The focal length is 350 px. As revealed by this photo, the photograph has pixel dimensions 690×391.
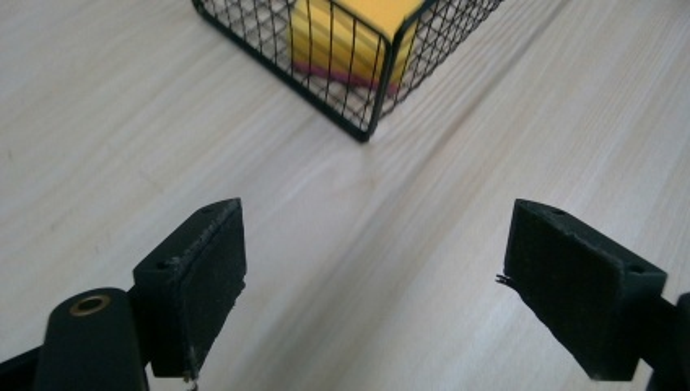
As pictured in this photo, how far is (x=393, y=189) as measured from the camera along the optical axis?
0.19 metres

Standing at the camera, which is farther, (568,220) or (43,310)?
(43,310)

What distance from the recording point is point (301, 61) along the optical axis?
8.41 inches

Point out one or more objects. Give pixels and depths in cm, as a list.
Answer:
- sponge [340,38]: 18.9 cm

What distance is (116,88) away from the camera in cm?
20.9

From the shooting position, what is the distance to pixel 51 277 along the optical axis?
0.17 metres

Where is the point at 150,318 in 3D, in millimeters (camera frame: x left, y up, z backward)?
(36, -22, -64)

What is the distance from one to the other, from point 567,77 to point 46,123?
12.52 inches

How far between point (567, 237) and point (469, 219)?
4.58 inches

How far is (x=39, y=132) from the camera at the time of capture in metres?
0.20

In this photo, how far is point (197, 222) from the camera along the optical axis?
0.08m

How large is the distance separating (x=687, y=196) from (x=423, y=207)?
0.505 feet

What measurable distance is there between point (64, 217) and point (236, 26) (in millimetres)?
151

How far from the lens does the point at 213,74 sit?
0.22 m

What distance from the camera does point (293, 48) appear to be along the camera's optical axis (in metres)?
0.20

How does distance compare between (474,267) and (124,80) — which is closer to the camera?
(474,267)

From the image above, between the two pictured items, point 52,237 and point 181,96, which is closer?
point 52,237

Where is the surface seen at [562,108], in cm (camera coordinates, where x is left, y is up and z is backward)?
(-13.6, 5.5, -22.0)
